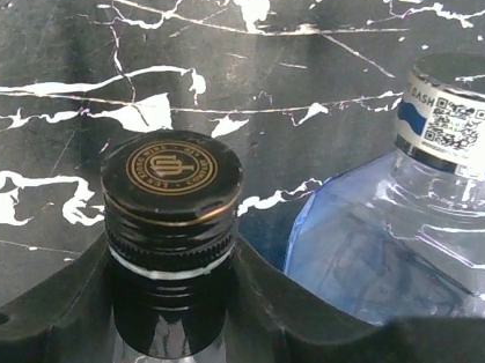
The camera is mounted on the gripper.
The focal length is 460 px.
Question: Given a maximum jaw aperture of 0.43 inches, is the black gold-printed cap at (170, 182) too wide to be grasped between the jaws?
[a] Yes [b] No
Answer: [a] Yes

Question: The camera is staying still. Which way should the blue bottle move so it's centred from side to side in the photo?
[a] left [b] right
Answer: [a] left

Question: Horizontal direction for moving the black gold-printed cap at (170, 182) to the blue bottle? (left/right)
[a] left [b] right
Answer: [b] right

